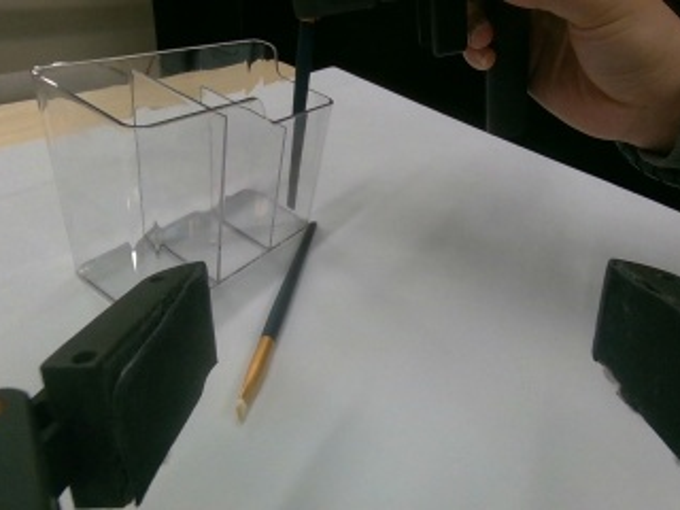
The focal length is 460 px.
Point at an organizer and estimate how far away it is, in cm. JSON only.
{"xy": [185, 147], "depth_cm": 17.7}
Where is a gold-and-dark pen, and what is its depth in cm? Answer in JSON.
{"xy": [258, 368], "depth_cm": 20.4}
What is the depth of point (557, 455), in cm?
21.0
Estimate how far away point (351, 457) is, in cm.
18.8
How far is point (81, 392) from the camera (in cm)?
5.8
